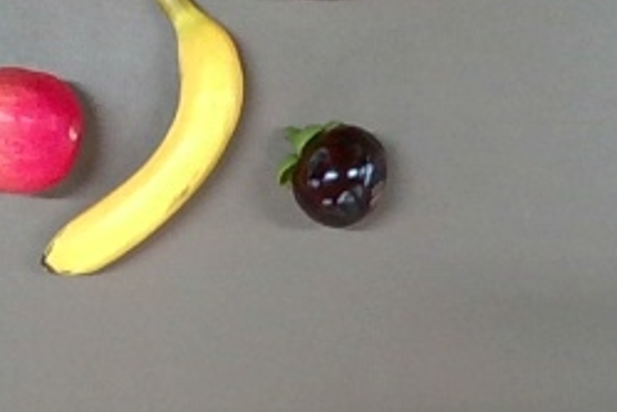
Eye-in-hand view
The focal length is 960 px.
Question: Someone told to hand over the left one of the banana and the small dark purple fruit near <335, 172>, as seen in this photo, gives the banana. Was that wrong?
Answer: no

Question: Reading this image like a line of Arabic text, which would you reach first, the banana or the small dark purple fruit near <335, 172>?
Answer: the small dark purple fruit

